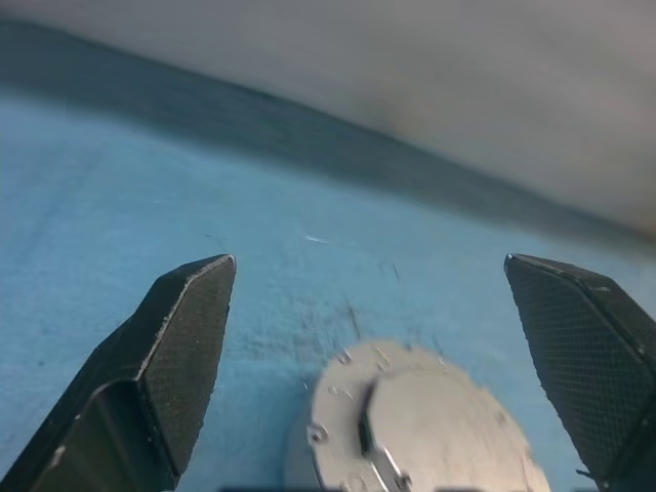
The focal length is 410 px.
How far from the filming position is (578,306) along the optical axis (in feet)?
0.242

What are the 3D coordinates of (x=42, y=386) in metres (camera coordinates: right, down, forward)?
(-0.108, 0.052, 0.150)

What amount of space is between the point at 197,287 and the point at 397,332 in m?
0.199

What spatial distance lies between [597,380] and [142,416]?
0.247 feet

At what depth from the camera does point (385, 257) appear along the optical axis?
0.326 m

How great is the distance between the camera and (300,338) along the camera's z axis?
221mm

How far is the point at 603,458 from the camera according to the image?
68 millimetres

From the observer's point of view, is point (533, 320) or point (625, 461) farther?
point (533, 320)

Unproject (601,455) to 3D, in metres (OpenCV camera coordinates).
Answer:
(0.047, 0.036, 0.069)

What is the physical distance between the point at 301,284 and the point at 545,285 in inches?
7.32

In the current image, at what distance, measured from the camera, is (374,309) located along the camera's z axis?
0.270m

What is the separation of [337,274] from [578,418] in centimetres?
21.3

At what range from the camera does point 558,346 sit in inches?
3.22

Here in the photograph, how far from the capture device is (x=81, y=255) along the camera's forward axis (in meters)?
0.203

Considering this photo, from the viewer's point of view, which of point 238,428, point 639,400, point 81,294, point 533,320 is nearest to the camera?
point 639,400

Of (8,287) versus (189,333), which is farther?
(8,287)

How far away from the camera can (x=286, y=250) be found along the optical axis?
281 millimetres

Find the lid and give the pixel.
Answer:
(431,419)
